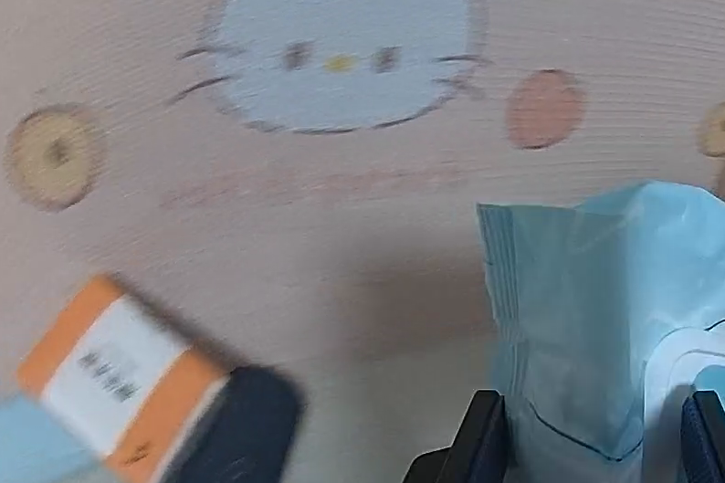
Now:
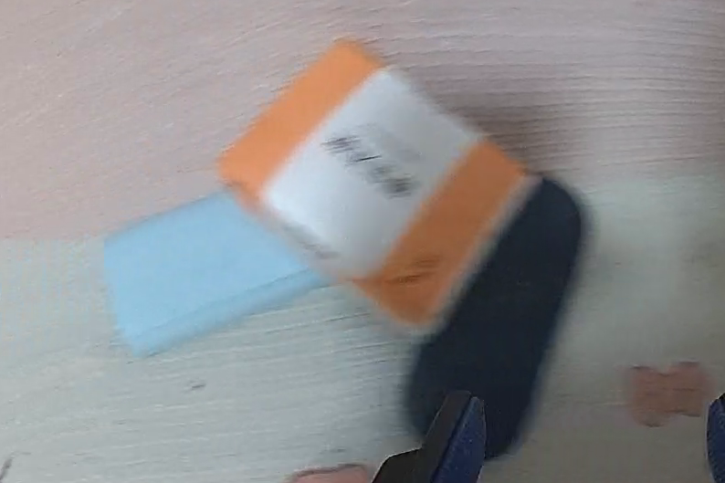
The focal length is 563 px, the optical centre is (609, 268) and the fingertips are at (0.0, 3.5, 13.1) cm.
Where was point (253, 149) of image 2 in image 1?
[37, 363]
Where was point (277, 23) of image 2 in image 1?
[54, 260]
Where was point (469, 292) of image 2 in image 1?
[181, 472]
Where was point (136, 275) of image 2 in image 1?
out of view
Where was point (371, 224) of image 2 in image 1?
[108, 419]
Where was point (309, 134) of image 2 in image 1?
[70, 352]
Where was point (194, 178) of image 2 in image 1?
[6, 381]
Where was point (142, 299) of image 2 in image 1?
out of view
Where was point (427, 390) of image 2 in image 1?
out of view
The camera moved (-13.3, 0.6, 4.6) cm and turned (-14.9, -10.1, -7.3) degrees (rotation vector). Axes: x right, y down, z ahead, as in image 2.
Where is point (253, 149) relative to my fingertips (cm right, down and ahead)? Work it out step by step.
Match in image 1: (37, 363)
Lens distortion: too large to triangulate
Depth: about 19.2 cm
Right of the camera: about -14.5 cm
Down from the camera: about -4.8 cm
Offset = (right, down, depth) - fingertips = (-14.5, -4.8, 19.2) - (0.0, 3.5, 13.1) = (-14.5, -8.3, 6.1) cm
Between the fingers? no
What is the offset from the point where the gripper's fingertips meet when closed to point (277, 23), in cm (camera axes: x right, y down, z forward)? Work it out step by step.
Match in image 1: (54, 260)
Lens distortion: too large to triangulate
Depth: about 20.3 cm
Right of the camera: about -14.9 cm
Down from the camera: about -11.0 cm
Offset = (right, down, depth) - fingertips = (-14.9, -11.0, 20.3) - (0.0, 3.5, 13.1) = (-14.9, -14.5, 7.2) cm
Between the fingers? no
